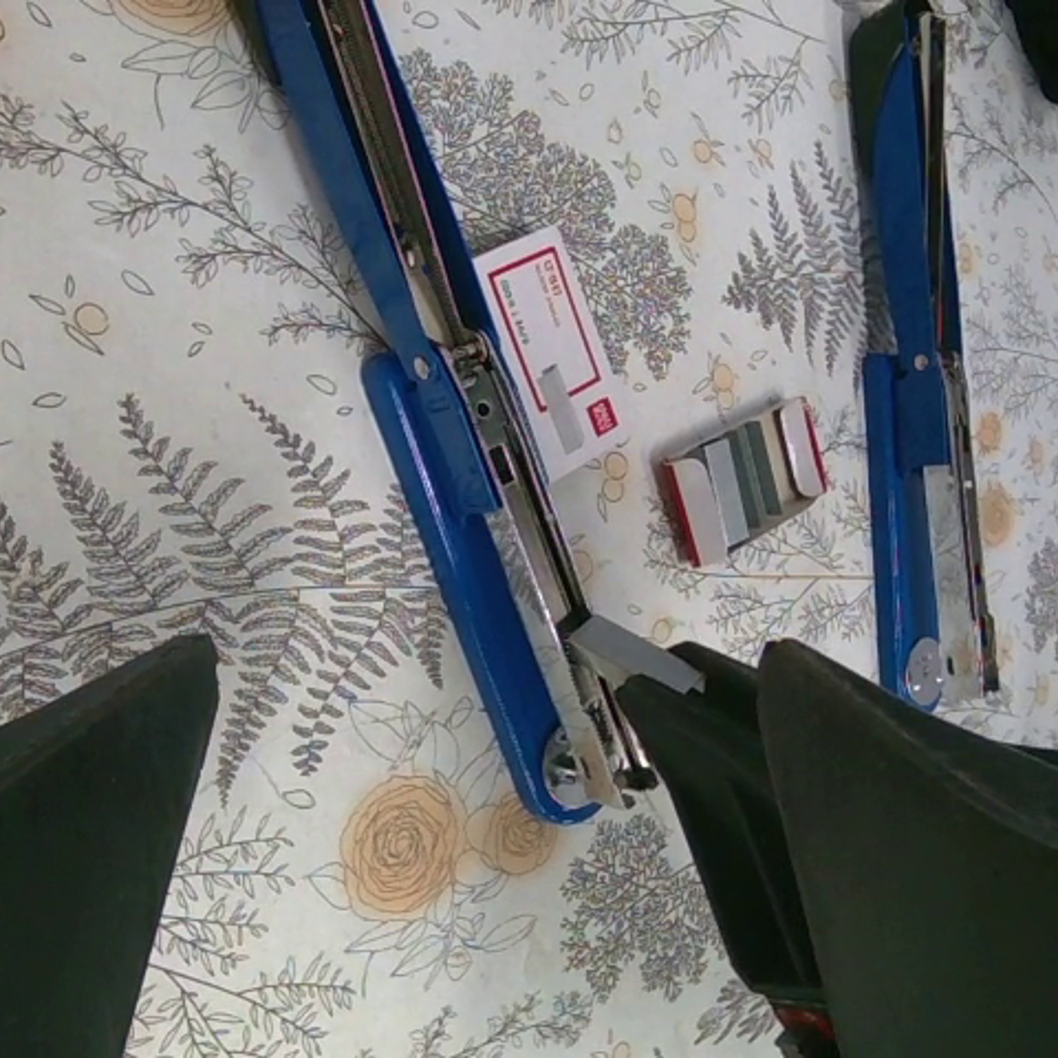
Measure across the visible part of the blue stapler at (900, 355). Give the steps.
Real span ≈ 3.7 cm
Opposite edges: (864, 358), (961, 351)
Span in the image = √((961 − 864)² + (358 − 351)²) = 97 px
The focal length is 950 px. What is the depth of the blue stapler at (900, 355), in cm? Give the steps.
Distance = focal length × real span / span in the image = 950 × 3.7 / 97 = 36.2 cm
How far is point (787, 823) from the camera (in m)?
0.14
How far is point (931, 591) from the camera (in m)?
0.38
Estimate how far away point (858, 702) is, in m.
0.11
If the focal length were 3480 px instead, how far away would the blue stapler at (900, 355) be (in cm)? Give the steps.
Distance = focal length × real span / span in the image = 3480 × 3.7 / 97 = 132.7 cm
